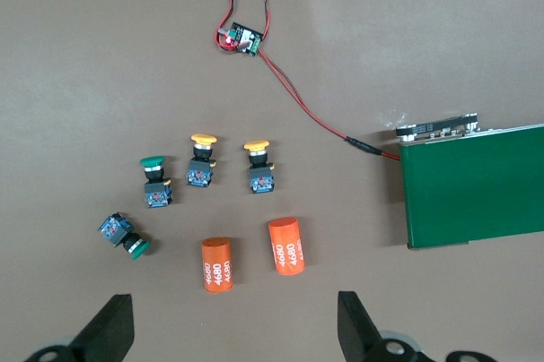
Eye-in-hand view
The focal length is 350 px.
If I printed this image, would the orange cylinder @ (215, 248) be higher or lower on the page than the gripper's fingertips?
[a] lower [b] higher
[b] higher
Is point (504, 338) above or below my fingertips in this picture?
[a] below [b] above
[a] below
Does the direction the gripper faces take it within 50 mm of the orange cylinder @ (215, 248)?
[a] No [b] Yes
[a] No
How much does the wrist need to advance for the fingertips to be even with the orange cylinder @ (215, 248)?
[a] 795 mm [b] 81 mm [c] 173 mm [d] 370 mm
[d] 370 mm
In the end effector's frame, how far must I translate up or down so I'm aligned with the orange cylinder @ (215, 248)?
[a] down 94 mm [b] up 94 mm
[a] down 94 mm
